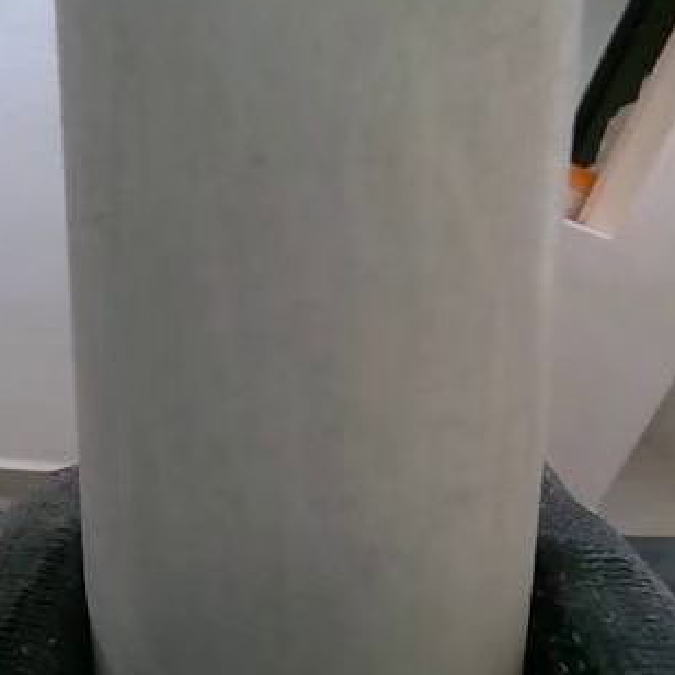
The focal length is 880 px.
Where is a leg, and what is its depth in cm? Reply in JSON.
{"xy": [305, 373], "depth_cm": 5.5}
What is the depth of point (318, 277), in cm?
5.5
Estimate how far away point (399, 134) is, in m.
0.054
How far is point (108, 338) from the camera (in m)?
0.061
